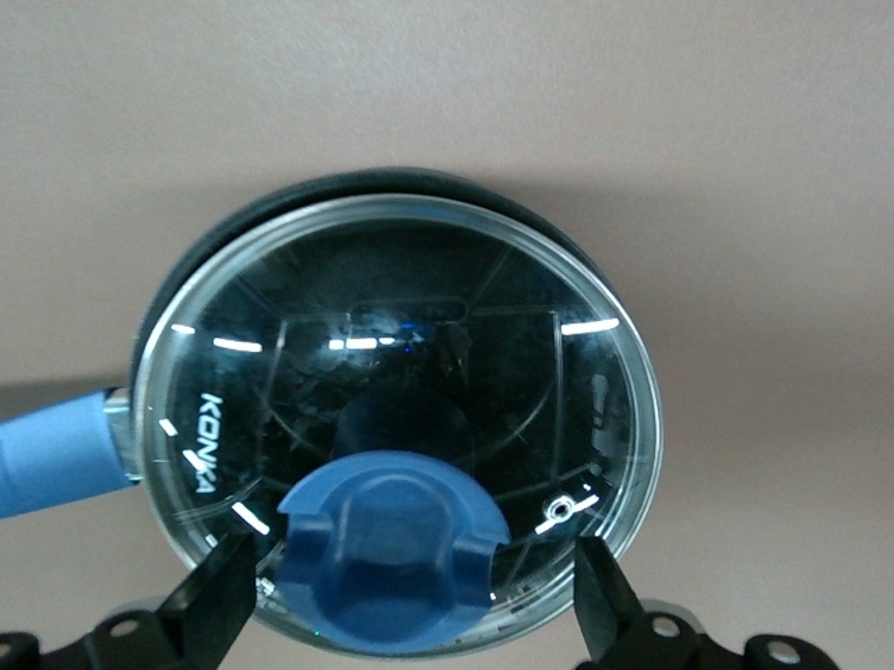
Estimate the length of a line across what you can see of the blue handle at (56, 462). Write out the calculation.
True size ≈ 3.4 cm
Edge pixels: (43, 407), (67, 503)
Size in the image = √((67 - 43)² + (503 - 407)²) = 99 px
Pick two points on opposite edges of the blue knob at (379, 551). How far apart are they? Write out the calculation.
True size ≈ 5.4 cm
Edge pixels: (285, 546), (493, 558)
Size in the image = √((493 - 285)² + (558 - 546)²) = 208 px
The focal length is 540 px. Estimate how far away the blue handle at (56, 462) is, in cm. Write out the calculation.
Depth = focal length · true size / size in the image = 540 · 3.4 / 99 = 18.5 cm
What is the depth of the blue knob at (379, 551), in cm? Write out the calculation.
Depth = focal length · true size / size in the image = 540 · 5.4 / 208 = 14.0 cm
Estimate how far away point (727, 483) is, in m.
0.299
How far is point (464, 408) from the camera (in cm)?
17.0
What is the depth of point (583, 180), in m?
0.234
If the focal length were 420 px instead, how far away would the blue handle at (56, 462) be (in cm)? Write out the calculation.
Depth = focal length · true size / size in the image = 420 · 3.4 / 99 = 14.4 cm
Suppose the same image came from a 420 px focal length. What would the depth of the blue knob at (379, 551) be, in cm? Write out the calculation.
Depth = focal length · true size / size in the image = 420 · 5.4 / 208 = 10.9 cm
